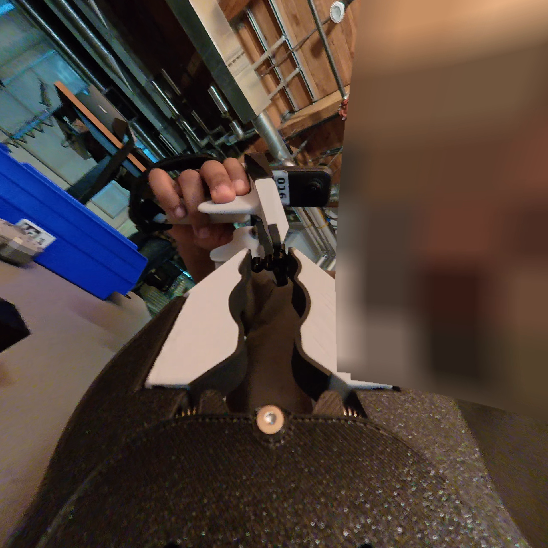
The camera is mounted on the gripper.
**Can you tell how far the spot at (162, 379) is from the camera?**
Close to 0.2 feet.

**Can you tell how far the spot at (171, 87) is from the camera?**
Close to 12.4 feet.

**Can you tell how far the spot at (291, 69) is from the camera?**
Close to 8.9 feet.

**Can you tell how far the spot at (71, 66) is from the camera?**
Close to 15.1 feet.

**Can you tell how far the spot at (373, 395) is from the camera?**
Close to 0.2 feet.

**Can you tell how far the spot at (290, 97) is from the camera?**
Close to 9.7 feet.

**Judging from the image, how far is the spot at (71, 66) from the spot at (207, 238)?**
It comes to 23.6 feet.

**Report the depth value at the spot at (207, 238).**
Estimated at 0.8 feet.

